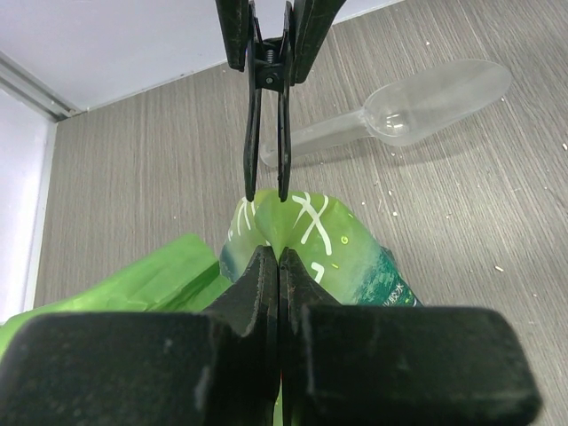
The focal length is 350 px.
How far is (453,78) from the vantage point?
1.073 ft

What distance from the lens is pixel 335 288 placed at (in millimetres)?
165

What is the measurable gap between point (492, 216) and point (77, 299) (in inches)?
12.10

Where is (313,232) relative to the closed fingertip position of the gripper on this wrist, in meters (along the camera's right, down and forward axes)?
(0.017, -0.010, 0.013)

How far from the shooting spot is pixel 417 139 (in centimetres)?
32.1

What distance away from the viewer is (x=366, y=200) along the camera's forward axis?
0.33m

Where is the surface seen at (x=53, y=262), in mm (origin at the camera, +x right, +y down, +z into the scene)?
(-282, 58, 420)

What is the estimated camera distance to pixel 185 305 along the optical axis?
15.4 centimetres

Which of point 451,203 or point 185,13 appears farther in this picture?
point 185,13

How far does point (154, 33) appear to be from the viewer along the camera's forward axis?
1.461 feet

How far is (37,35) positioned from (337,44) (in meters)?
0.37

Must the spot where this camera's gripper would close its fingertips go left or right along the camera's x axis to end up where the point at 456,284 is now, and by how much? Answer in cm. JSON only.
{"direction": "right", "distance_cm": 14.6}

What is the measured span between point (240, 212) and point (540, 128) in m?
0.29

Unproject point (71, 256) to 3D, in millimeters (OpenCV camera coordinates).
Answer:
(-257, 49, 415)

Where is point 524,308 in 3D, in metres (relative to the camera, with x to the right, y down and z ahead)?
(0.187, 0.073, 0.268)

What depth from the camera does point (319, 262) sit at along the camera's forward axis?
0.16 metres

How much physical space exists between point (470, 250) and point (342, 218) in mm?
180

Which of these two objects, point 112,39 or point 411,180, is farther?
point 112,39

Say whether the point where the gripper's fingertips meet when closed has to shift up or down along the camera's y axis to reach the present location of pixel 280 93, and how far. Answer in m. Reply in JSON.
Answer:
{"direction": "up", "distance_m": 0.063}

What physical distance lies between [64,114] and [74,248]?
0.24 meters

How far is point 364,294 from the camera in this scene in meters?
0.17

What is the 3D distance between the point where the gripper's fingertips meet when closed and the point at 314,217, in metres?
0.03

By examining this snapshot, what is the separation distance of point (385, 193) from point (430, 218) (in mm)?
47

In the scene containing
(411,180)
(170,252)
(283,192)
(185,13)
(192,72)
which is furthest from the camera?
(192,72)

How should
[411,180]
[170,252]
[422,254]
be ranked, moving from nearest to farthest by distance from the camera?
[170,252]
[422,254]
[411,180]

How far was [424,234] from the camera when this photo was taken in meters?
0.31
